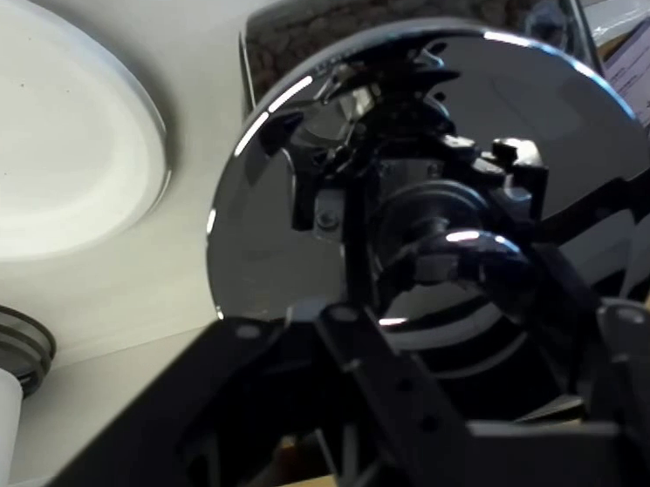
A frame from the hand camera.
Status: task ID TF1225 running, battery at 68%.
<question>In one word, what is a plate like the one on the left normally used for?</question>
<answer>Serving</answer>
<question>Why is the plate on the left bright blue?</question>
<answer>It isn't blue; it's white.</answer>
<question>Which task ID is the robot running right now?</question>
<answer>Task ID TF1225</answer>
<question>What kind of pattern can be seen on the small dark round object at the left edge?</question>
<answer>It has curved bands that follow its round shape.</answer>
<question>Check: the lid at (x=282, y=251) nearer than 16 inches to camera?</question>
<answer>Yes</answer>
